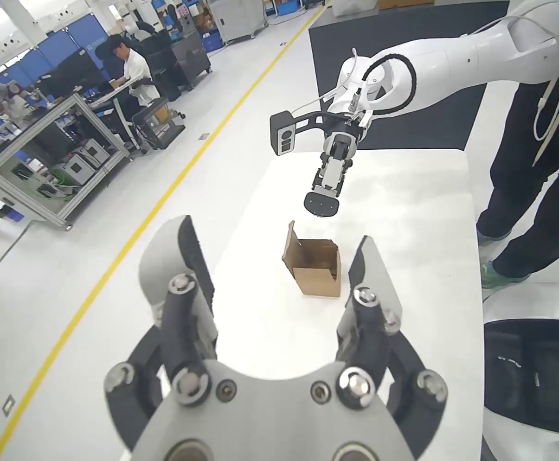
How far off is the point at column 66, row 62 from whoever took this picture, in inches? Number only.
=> 81.9
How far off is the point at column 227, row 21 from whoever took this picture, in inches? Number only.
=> 190.1
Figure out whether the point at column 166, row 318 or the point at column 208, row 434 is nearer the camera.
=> point at column 208, row 434
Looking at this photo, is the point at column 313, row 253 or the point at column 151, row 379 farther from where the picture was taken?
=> point at column 313, row 253
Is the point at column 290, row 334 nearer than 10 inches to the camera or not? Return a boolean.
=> false
